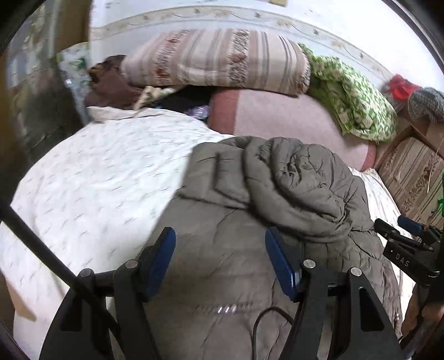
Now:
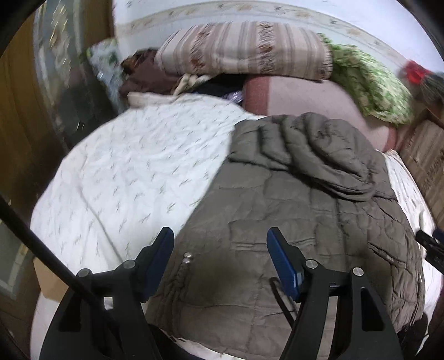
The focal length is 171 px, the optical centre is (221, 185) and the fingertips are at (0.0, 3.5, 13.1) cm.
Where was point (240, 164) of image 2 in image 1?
[191, 201]
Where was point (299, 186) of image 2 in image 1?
[258, 231]
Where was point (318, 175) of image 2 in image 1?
[281, 222]
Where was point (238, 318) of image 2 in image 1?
out of view
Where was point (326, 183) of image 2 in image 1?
[291, 229]
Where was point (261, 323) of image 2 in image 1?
out of view
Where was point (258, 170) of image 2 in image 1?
[210, 211]
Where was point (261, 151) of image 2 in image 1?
[215, 187]
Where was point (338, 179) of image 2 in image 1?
[307, 224]
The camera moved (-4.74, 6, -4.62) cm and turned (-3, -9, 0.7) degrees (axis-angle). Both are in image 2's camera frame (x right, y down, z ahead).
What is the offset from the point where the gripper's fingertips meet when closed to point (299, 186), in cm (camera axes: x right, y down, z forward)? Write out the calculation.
In image 1: (258, 231)
Lens distortion: small
Corrected for the turn = (258, 231) rotated by (3, 9, -0.7) degrees = (287, 223)
Parallax in y = 223 - 186 = 37 px
Pixels from centre = 223 - 185 = 38 px
Depth = (focal length * move down - pixels from centre * move ahead) / parallax = (171 * 6 - 38 * (-4.62)) / 37 = (1026 - (-175.56)) / 37 = 1201.56 / 37 = 32.5 cm
Right of the camera ≈ 16.0 cm
Down from the camera ≈ 0.2 cm
From the fingertips = (right, down, depth) - fingertips = (16.0, 0.2, 32.5) - (0.0, 3.5, 13.1) = (16.0, -3.3, 19.4) cm
Is that point where the fingertips would close? no
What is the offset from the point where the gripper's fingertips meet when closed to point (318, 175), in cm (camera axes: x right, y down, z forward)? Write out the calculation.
In image 1: (281, 222)
Lens distortion: too large to triangulate
Depth ≈ 28.2 cm
Right of the camera ≈ 18.1 cm
Down from the camera ≈ -1.8 cm
From the fingertips = (right, down, depth) - fingertips = (18.1, -1.8, 28.2) - (0.0, 3.5, 13.1) = (18.1, -5.3, 15.1) cm
Is that point where the fingertips would close? no
